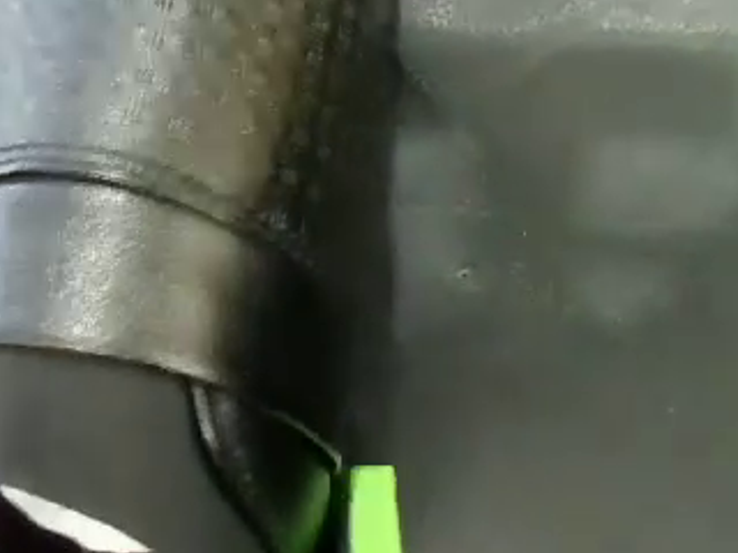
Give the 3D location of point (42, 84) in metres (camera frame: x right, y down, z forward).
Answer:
(-0.045, -0.027, 0.109)

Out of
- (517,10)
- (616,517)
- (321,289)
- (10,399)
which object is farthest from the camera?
(616,517)

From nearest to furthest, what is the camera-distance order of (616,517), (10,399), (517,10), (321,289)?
1. (10,399)
2. (321,289)
3. (517,10)
4. (616,517)

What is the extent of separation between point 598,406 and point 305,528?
90mm

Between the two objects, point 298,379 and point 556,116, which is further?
point 556,116

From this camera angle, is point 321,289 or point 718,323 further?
point 718,323

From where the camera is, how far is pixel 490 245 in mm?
175

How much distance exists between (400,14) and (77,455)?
11.2cm

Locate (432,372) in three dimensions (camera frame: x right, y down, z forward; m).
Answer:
(0.014, 0.022, 0.188)

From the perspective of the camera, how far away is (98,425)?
0.094 meters

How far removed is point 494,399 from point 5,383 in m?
0.117

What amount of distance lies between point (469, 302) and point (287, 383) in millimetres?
77

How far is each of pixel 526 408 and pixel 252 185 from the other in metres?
0.097

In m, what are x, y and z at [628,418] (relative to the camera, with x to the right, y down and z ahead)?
(0.058, 0.031, 0.178)

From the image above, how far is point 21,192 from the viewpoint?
105 mm

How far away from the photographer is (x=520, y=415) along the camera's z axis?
18.5cm

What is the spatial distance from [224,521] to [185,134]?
51 mm

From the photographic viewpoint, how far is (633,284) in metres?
0.169

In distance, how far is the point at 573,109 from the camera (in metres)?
0.162

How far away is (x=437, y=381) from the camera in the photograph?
18.8 cm

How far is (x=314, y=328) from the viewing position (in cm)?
11.8

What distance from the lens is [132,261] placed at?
0.334ft

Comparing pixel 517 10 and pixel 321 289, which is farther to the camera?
pixel 517 10
